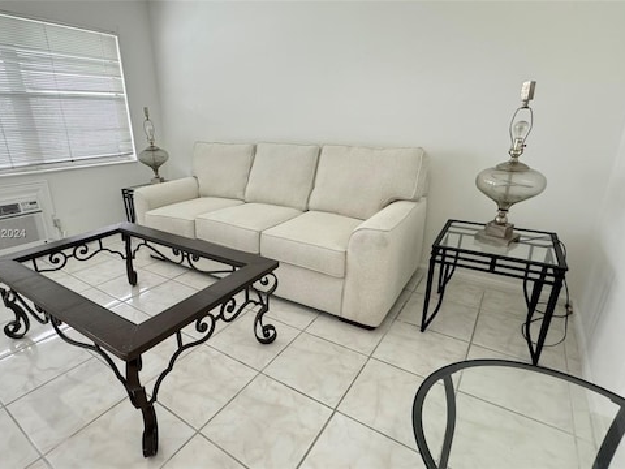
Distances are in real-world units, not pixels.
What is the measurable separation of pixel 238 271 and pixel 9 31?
8.53 ft

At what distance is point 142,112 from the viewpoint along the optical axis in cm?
316

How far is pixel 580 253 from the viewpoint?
6.76ft

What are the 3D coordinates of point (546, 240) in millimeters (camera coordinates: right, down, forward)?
(1147, 30, 1822)

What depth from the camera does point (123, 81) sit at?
298 cm

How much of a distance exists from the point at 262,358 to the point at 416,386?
66 centimetres

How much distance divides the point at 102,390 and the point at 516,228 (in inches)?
85.0

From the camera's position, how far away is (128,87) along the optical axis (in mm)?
3014

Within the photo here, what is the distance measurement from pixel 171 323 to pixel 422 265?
1.93 metres

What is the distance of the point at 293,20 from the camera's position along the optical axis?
2.40 metres

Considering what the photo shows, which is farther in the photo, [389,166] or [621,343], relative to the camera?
[389,166]

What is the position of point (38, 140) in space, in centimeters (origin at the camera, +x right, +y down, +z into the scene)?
(-220, -76, 247)

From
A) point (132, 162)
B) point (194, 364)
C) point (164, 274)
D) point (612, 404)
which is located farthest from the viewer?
point (132, 162)

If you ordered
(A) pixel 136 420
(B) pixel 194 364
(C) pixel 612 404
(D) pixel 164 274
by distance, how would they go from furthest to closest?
(D) pixel 164 274 → (B) pixel 194 364 → (A) pixel 136 420 → (C) pixel 612 404

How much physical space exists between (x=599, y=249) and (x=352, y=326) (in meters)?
1.26

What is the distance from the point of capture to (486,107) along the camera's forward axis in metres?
2.03

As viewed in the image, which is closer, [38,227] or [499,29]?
[499,29]

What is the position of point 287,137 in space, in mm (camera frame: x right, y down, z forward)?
(-220, -772, 2674)

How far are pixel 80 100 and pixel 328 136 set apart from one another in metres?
2.17

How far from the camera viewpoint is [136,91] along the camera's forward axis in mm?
3080

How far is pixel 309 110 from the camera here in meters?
2.53

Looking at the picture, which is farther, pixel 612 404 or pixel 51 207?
pixel 51 207

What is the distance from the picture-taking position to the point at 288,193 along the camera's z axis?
241 cm
